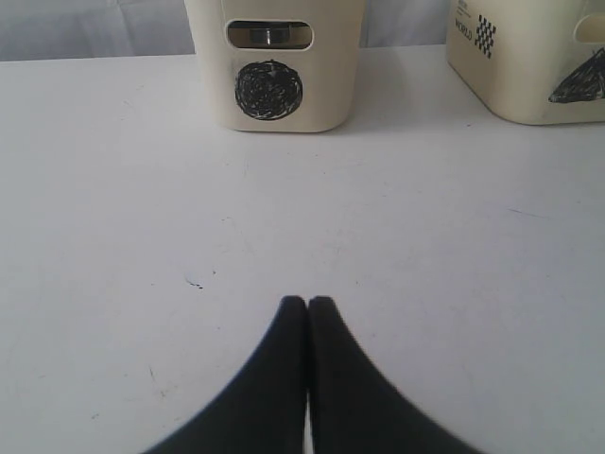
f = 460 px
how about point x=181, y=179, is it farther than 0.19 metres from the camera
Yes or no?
yes
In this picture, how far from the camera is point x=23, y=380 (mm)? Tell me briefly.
The estimated depth of point x=23, y=380 from the camera is 270 millimetres.
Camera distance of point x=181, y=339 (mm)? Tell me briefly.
Relative to the camera, point x=181, y=339 sits at a depth of 291 millimetres.
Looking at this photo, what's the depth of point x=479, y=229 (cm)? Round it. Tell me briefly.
Seen from the camera, point x=479, y=229 lies at a depth of 37 centimetres.
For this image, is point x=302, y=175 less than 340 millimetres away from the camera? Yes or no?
no
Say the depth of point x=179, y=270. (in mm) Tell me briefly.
The z-distance from the camera to point x=179, y=270 is 338 millimetres.
